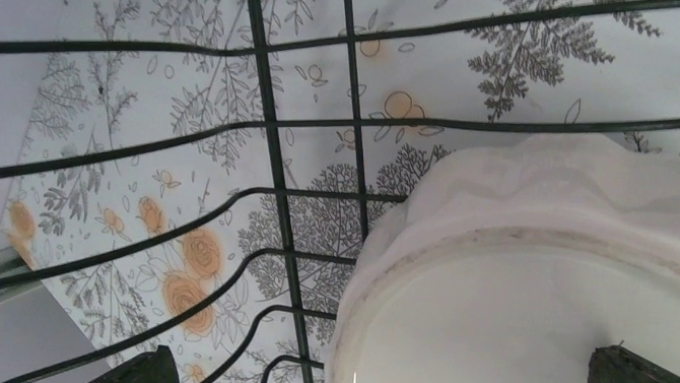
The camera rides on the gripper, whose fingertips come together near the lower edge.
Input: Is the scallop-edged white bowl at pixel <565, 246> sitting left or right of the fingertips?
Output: Right.
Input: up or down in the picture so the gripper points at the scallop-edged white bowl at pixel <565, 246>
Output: Up.
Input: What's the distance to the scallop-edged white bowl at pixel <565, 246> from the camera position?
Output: 3.5 inches.
